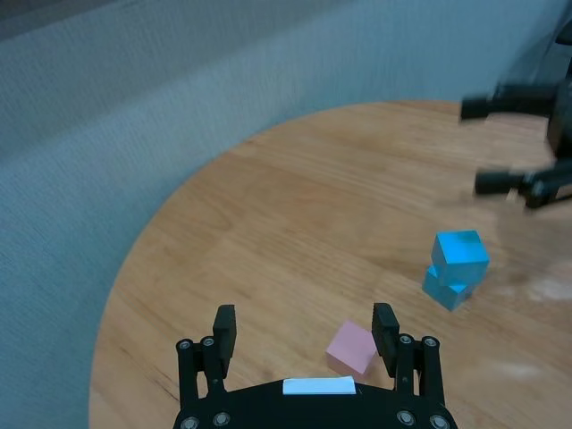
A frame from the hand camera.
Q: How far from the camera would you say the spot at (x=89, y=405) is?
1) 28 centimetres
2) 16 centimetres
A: 1)
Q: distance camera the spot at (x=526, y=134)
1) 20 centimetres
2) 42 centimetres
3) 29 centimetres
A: 2)
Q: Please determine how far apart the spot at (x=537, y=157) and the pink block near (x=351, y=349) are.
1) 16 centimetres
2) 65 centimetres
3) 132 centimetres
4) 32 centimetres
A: 4)
